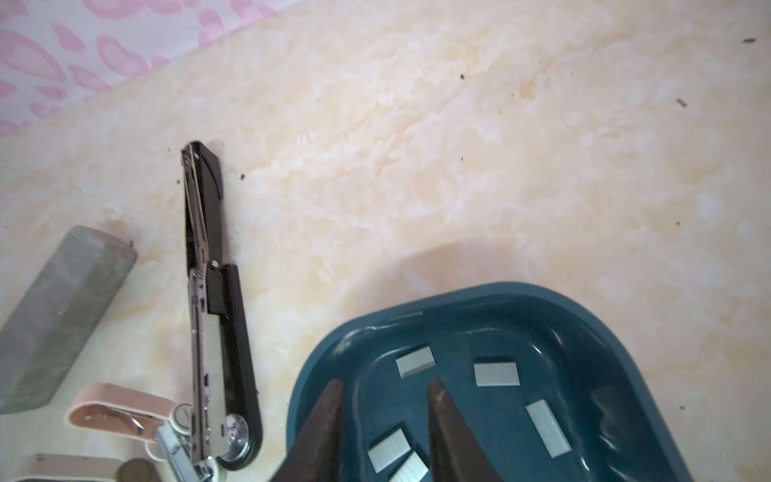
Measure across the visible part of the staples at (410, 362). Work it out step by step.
Actual span ≈ 2.6 cm
Edges: (398, 368), (432, 354)
Span in the image = √((432 − 398)² + (368 − 354)²) = 37 px
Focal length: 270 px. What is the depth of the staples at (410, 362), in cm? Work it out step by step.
Distance = focal length × actual span ÷ span in the image = 270 × 2.6 ÷ 37 = 19.0 cm
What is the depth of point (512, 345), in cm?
18.0
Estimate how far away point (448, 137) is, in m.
0.245
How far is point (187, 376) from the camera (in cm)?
23.6
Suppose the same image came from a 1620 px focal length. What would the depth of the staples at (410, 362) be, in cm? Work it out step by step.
Distance = focal length × actual span ÷ span in the image = 1620 × 2.6 ÷ 37 = 113.8 cm
